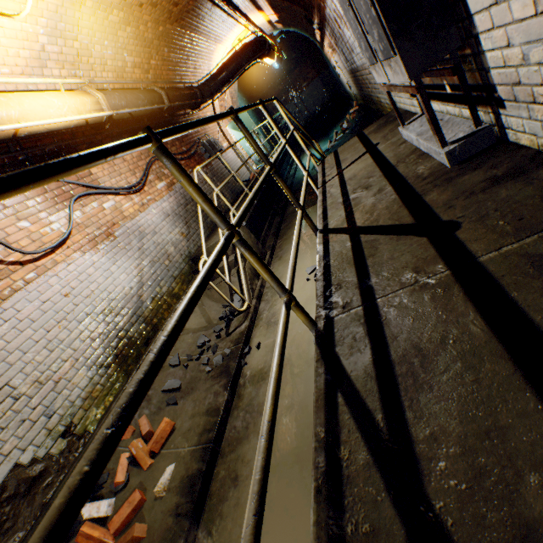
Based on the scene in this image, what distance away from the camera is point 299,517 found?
1815mm

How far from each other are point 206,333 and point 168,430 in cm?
154

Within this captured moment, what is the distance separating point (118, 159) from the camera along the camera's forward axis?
17.1 ft

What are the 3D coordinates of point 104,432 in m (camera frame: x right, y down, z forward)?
(-0.33, 0.31, 0.53)

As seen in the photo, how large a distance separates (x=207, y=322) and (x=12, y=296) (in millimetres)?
2455

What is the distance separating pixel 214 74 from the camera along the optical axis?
25.8ft

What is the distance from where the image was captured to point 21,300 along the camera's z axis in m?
3.14

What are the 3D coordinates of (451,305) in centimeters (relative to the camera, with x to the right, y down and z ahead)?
(73, 14, 111)

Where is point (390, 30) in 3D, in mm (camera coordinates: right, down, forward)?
(699, -1410, 1592)

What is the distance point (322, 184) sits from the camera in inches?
142

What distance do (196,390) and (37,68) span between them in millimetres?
4819

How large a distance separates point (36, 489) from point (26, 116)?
388 cm

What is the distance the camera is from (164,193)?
6055mm

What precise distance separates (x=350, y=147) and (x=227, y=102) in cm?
956

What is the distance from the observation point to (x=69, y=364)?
10.7 ft

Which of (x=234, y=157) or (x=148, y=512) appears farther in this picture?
(x=234, y=157)

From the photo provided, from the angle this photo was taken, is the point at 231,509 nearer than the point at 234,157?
Yes

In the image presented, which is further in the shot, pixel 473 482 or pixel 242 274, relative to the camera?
pixel 242 274

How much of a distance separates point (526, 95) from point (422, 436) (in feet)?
5.38

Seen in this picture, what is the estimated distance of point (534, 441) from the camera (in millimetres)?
683

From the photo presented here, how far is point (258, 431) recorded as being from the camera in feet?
8.40

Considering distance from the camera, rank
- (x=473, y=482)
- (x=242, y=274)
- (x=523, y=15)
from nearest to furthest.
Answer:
(x=473, y=482), (x=523, y=15), (x=242, y=274)

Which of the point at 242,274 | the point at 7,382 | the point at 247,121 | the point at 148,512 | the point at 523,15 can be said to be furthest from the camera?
the point at 247,121
